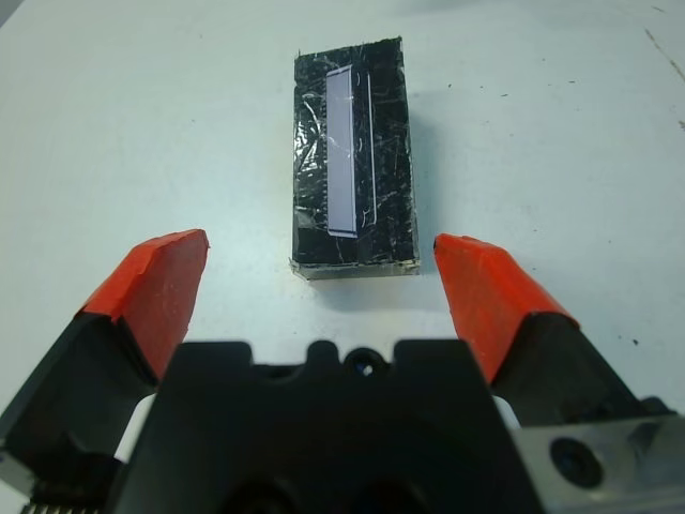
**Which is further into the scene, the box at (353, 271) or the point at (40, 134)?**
The point at (40, 134) sits farther back.

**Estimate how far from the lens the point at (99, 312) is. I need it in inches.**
Around 2.8 inches.

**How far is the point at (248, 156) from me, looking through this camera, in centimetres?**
20.9 centimetres or so.

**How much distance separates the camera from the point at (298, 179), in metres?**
Approximately 0.150 metres.

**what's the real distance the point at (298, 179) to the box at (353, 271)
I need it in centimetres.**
About 5.0 centimetres apart.

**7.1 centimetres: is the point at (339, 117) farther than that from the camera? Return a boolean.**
true

